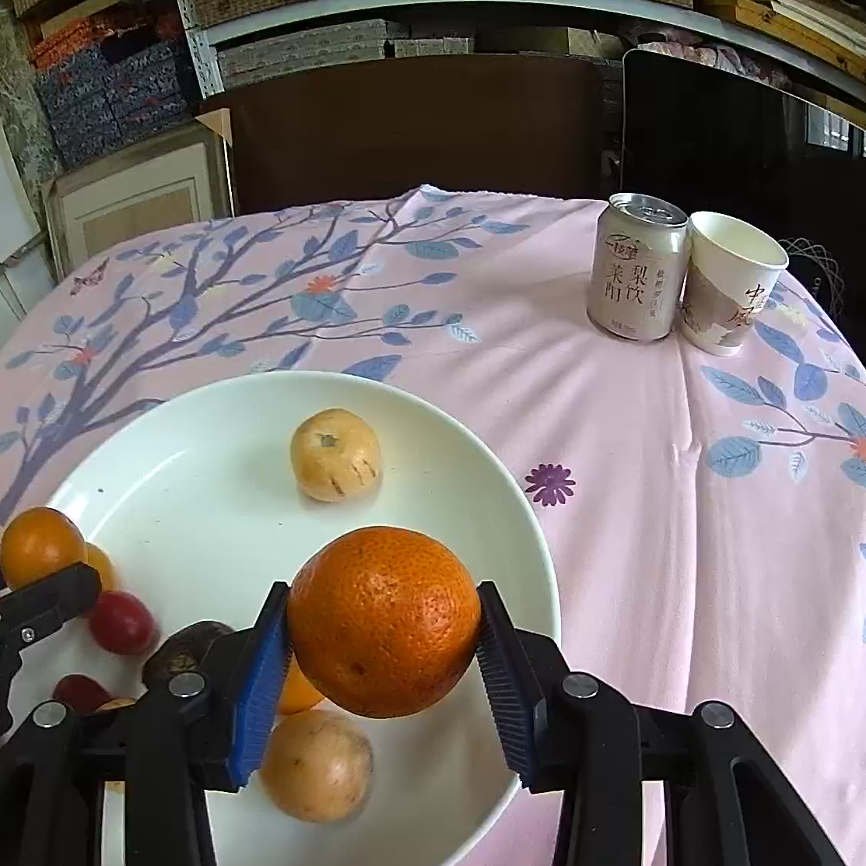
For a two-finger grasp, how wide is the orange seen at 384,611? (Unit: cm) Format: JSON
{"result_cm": 4.3}
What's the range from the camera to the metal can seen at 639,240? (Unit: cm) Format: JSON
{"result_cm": 23.5}
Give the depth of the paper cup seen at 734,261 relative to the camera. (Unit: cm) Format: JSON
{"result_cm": 21.2}
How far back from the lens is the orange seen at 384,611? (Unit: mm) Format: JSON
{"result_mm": 96}
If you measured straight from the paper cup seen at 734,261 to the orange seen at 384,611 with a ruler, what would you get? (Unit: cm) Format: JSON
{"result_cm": 28.8}
